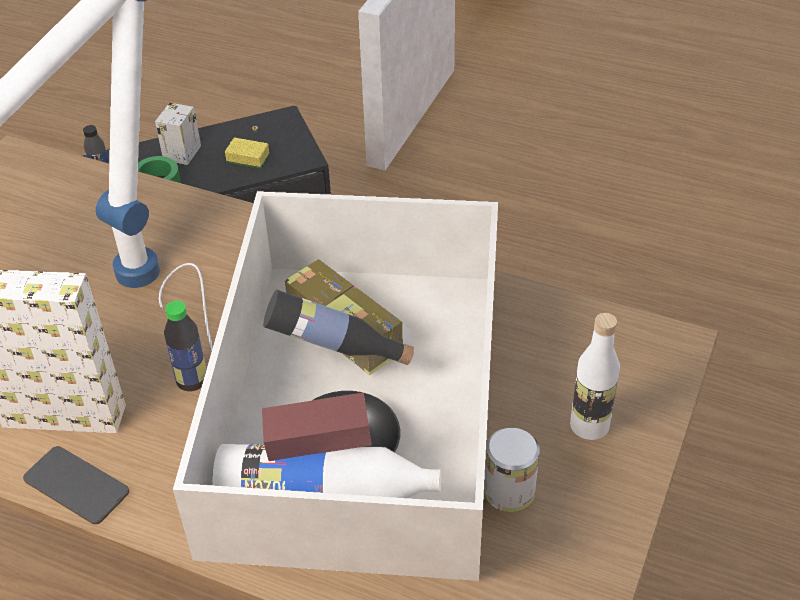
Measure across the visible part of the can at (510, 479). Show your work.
Physical span ~ 12.4 cm
Endpoints: (509, 511), (514, 427)
Span in the image = sqrt((514 - 509)**2 + (511 - 427)**2) = 84 px
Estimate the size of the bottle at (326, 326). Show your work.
Physical span ~ 23.7 cm
Endpoints: (267, 307), (412, 355)
Span in the image = sqrt((412 - 267)**2 + (355 - 307)**2) = 153 px
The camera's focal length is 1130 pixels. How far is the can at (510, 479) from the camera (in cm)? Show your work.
Depth = focal length * physical span / span in the image = 1130 * 12.4 / 84 = 166.8 cm
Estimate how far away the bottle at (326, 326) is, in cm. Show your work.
Depth = focal length * physical span / span in the image = 1130 * 23.7 / 153 = 175.0 cm
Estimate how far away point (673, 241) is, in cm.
326.3
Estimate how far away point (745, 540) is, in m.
2.559
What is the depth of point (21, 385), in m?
1.679
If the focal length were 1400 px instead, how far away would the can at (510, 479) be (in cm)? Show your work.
Depth = focal length * physical span / span in the image = 1400 * 12.4 / 84 = 206.7 cm
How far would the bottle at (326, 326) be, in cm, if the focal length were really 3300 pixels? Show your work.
Depth = focal length * physical span / span in the image = 3300 * 23.7 / 153 = 511.2 cm
